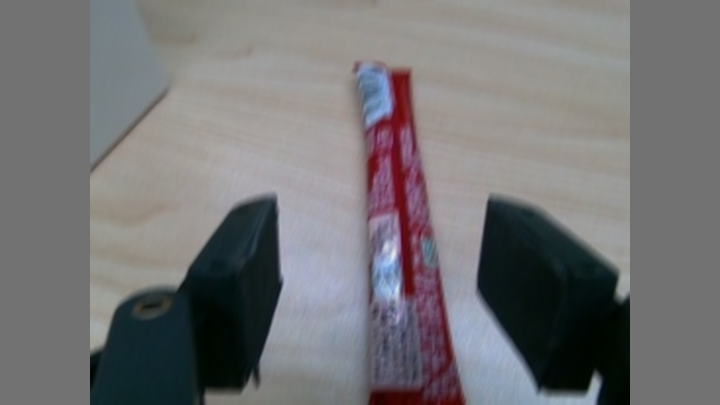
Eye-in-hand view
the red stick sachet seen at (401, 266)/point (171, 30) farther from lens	point (171, 30)
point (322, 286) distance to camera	13.8 centimeters
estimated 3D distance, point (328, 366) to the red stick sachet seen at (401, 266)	3.7 centimeters
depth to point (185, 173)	16.6 centimeters
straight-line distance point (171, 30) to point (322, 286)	16.9 centimeters
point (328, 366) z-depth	12.3 centimeters
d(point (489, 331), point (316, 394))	5.5 centimeters
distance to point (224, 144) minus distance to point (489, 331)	4.4 centimeters
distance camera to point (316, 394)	11.8 centimeters
